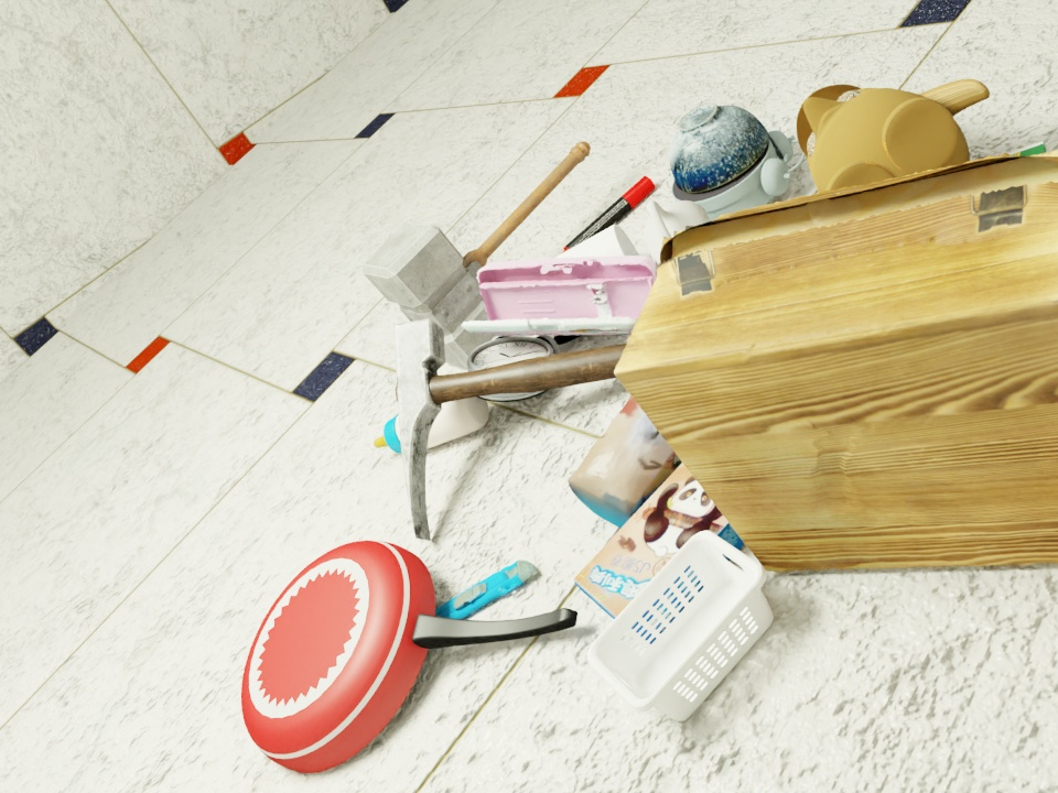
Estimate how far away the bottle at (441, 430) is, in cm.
110.9
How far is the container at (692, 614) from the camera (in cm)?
71.8
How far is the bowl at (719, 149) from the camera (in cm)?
109.5
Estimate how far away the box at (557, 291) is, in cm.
104.9
